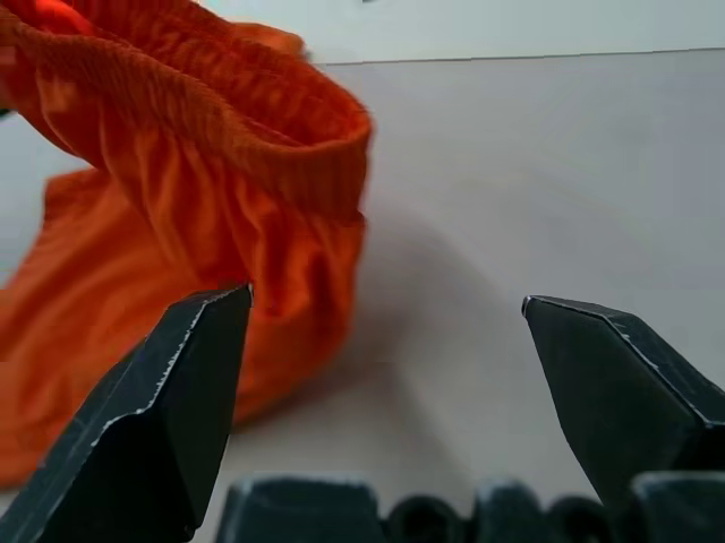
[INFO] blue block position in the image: no blue block in view
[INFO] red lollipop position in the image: not in frame
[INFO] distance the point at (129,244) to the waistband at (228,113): 6 inches
